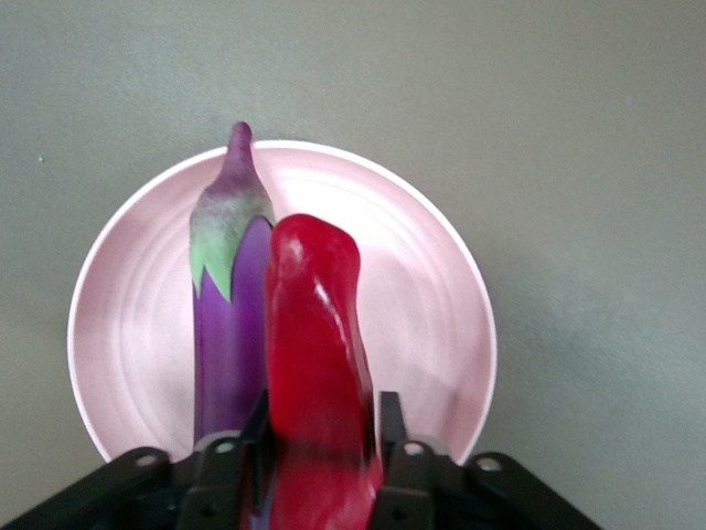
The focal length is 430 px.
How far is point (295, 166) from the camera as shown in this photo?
19.4cm

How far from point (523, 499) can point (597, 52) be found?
0.684 feet

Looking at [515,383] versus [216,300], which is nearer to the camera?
[216,300]

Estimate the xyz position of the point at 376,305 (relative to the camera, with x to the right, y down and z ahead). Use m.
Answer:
(0.010, 0.018, 0.214)

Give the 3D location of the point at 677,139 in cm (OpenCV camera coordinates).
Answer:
(16.1, -6.5, 21.2)

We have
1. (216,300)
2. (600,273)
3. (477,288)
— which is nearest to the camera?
(216,300)

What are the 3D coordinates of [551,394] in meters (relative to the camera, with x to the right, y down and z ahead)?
(0.105, 0.067, 0.229)

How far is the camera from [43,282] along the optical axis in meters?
0.220

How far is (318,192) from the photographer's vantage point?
0.659 ft

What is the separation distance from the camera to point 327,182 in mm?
198

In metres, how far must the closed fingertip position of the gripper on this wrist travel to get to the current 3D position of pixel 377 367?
0.059

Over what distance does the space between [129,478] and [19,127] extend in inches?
7.73

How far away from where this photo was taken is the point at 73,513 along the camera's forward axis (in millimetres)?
90

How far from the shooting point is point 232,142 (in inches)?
7.12

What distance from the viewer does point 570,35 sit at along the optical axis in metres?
0.205

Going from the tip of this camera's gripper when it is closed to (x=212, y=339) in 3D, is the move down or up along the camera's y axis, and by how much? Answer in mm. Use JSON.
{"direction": "up", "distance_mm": 35}

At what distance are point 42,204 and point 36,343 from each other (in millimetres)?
74

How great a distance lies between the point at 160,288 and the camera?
21.0 centimetres

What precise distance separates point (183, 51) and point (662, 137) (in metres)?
0.240

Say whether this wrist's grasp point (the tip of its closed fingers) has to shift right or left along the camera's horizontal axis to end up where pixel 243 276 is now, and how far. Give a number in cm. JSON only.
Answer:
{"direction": "left", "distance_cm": 3.4}

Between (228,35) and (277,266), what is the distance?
0.443 feet

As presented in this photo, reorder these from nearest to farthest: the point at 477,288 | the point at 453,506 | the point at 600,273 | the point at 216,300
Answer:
the point at 453,506 → the point at 216,300 → the point at 477,288 → the point at 600,273

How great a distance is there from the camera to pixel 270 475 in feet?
0.460

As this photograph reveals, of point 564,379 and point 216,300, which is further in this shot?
point 564,379

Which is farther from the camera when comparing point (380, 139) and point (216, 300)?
point (380, 139)

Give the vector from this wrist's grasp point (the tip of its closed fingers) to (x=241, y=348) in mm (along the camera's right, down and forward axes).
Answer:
(-34, -32, 1)

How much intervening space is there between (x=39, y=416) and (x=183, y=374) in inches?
3.44
